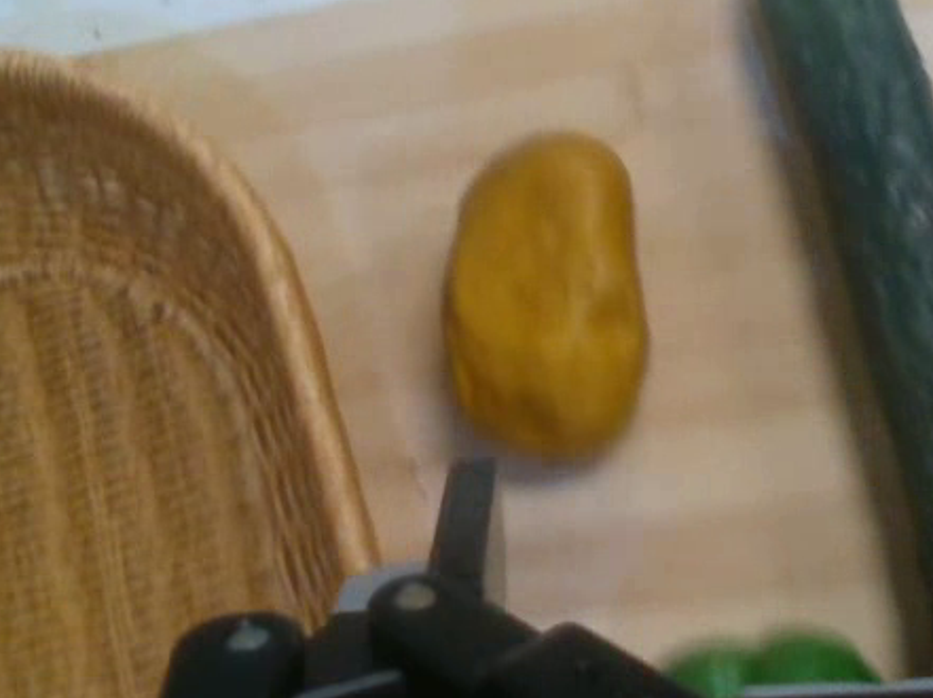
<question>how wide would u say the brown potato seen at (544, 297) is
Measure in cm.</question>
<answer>5.7 centimeters</answer>
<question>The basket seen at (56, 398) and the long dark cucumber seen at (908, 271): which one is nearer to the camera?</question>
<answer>the long dark cucumber</answer>
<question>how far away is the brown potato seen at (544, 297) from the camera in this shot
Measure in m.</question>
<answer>0.355 meters</answer>
